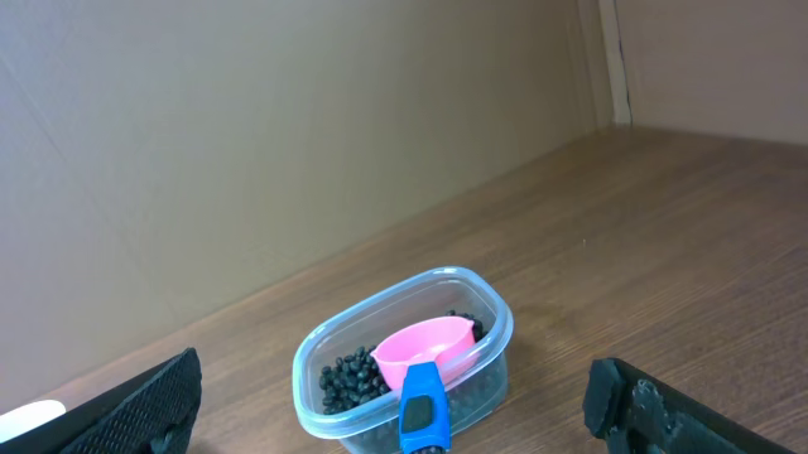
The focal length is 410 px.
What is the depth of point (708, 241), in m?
0.367
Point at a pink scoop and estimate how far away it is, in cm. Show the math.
Pixel: (438, 338)
Edges: (380, 369), (473, 321)
Size in pixels = sqrt((473 - 380)**2 + (369 - 321)**2) = 105 px
Physical size ~ 7.2 cm
Distance from the camera = focal length * physical size / size in pixels = 410 * 7.2 / 105 = 28.1 cm
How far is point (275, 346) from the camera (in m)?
0.474
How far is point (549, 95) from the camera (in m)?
0.652
